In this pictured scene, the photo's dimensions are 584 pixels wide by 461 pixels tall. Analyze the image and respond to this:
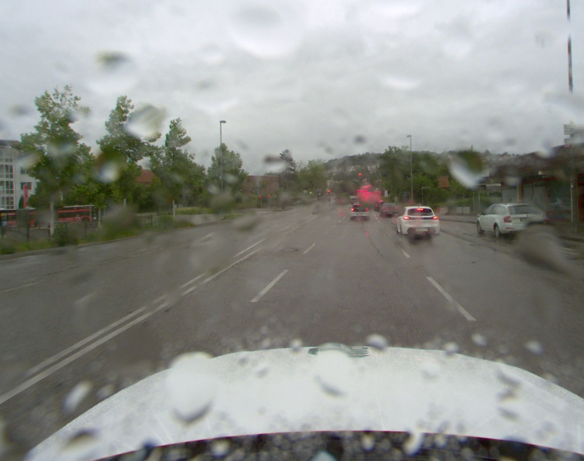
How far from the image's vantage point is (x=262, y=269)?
905cm

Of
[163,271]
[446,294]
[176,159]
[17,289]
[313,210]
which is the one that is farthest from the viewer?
[313,210]

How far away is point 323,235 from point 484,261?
29.2 feet

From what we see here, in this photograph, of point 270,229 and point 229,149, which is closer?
point 270,229

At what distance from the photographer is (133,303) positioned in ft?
20.5

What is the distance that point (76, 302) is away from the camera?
6.46 m

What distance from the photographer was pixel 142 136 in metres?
20.8

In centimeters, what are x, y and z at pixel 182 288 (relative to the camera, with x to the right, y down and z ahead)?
(-199, 105, 724)

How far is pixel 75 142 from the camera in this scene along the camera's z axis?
16.4 m

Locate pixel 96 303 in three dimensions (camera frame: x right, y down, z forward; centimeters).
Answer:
(-307, 113, 639)

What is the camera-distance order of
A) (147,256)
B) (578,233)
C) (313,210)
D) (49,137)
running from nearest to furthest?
1. (147,256)
2. (578,233)
3. (49,137)
4. (313,210)

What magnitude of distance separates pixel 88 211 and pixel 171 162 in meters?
40.7

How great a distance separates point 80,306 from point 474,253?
9.88 metres

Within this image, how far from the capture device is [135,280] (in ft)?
27.0

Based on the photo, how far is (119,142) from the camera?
20.1m

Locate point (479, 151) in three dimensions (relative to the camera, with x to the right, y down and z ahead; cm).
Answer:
(3186, -1314, 5843)

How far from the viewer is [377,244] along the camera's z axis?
1346cm

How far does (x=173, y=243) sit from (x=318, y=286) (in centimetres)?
978

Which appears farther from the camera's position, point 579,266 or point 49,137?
point 49,137

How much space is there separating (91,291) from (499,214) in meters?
14.2

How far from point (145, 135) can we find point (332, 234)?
38.4 ft

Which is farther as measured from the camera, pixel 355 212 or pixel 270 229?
pixel 355 212

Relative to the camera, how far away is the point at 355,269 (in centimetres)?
867
